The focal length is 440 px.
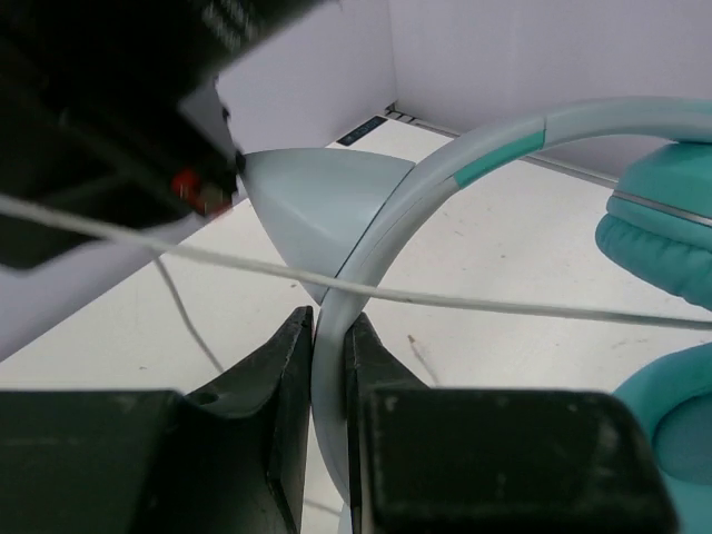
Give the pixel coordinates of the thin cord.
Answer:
[467,303]

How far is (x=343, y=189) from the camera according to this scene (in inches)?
5.06

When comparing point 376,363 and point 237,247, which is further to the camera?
point 237,247

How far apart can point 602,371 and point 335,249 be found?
1.320ft

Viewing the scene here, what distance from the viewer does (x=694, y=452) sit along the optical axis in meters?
0.139

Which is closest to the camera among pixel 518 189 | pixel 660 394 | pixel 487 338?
pixel 660 394

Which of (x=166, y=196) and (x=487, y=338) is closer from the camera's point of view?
(x=166, y=196)

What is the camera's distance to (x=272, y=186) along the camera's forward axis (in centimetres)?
13.4

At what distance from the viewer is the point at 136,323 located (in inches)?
22.52

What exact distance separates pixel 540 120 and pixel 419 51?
2.477 feet

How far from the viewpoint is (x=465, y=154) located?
4.42 inches

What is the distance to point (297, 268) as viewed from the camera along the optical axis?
138 mm

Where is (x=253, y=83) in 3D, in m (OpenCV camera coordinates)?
(-0.142, -0.280, 0.651)

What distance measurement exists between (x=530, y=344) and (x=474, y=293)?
88mm

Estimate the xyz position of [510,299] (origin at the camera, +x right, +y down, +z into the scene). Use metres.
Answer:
(0.186, 0.033, 0.499)

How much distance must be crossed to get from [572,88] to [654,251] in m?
0.609

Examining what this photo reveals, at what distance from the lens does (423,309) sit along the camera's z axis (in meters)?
0.509

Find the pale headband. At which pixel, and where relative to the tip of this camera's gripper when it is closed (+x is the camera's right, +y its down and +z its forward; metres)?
(445, 178), offset (0.031, -0.041, -0.035)

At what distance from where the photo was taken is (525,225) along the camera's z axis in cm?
57.5
